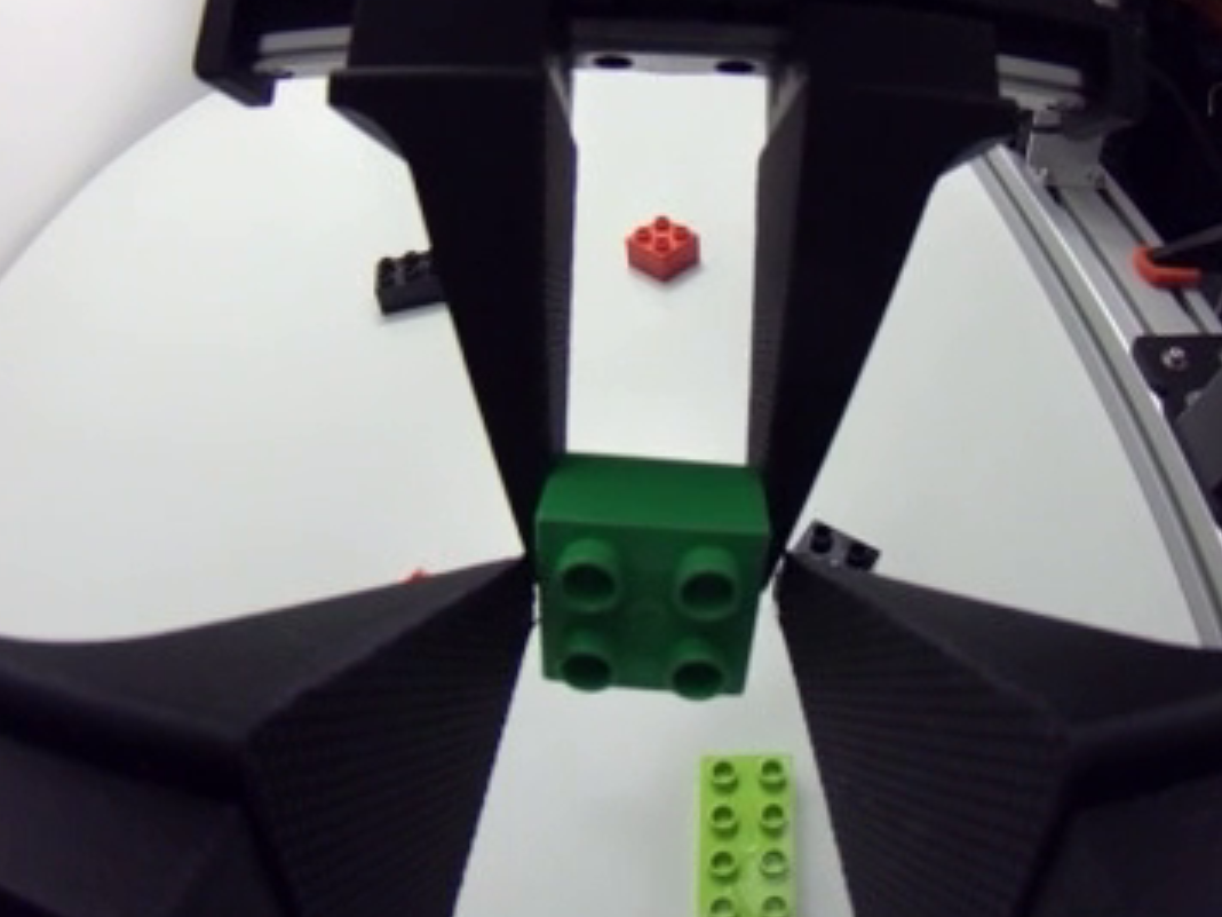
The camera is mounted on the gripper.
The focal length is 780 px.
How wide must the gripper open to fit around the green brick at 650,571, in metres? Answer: 0.031 metres
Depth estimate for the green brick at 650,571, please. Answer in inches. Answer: 4.1 inches
